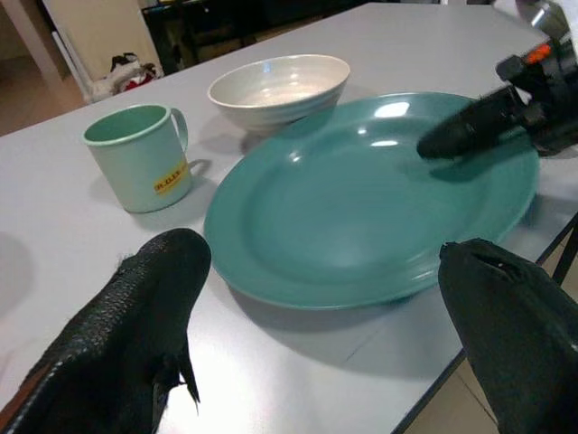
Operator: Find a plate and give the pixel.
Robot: (360, 198)
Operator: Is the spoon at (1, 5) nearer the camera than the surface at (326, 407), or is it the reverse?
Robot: I don't see the spoon anywhere in the frame.
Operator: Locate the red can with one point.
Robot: I can't spot any red can.
